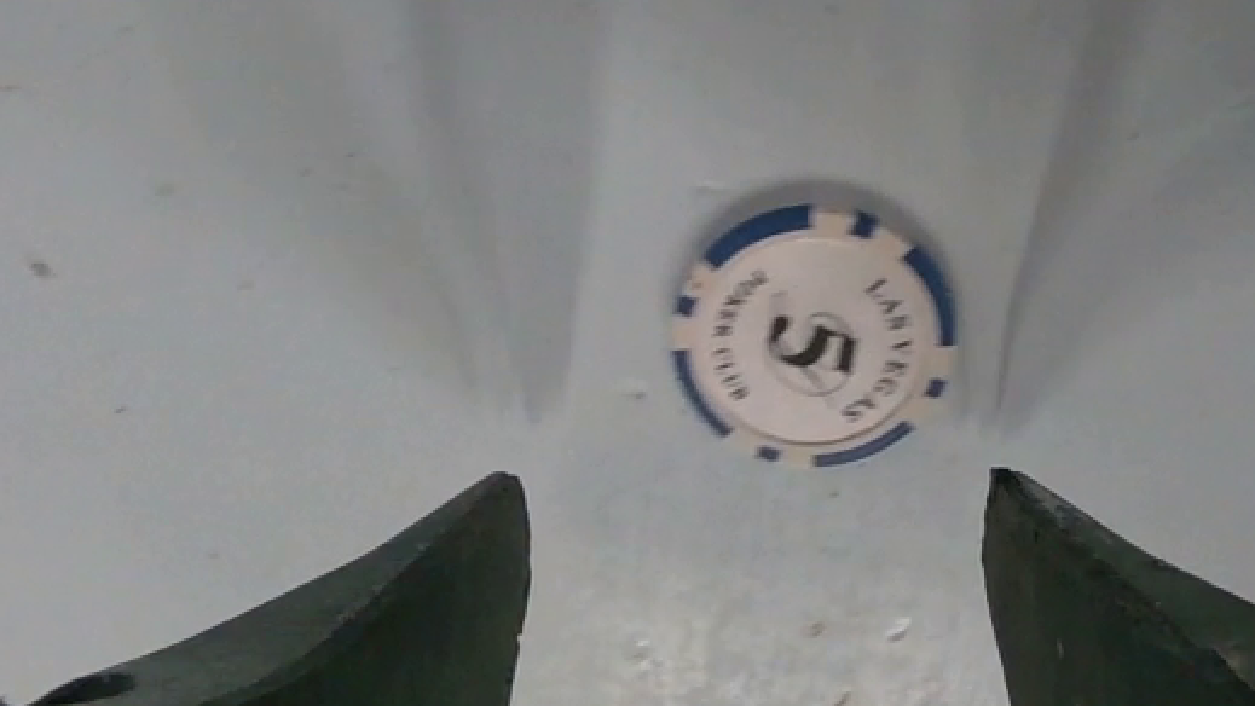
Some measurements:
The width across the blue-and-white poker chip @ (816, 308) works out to 4.0 cm.
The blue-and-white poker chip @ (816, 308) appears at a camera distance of 14.6 cm.
